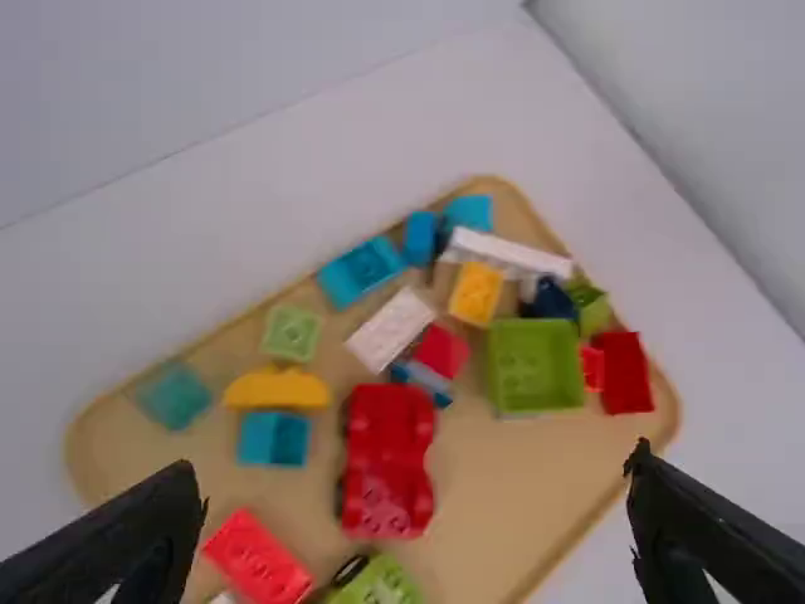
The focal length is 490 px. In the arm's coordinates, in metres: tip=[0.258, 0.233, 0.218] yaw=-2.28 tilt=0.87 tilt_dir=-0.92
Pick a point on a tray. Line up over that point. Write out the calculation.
Tray: at (511, 486)
Where the gripper would land: (323, 499)
Offset right in the image: about 0.133 m
Offset up in the image: about 0.009 m
Image right, in the arm's axes = (cos(yaw), sin(yaw)) = (cos(-2.28), sin(-2.28)) = (-0.651, -0.759)
Image up, in the arm's axes = (-sin(yaw), cos(yaw)) = (0.759, -0.651)
Move = offset right * image right + offset up * image up = 0.133 * (-0.651, -0.759) + 0.009 * (0.759, -0.651) = (-0.080, -0.107) m
Target = tip + move = (0.258, 0.233) + (-0.080, -0.107) = (0.178, 0.126) m
Distance to move = sqrt((-0.080)^2 + (-0.107)^2) = 0.134 m
Lined up before the move (within 0.02 m)? 0.134 >= 0.02, so no
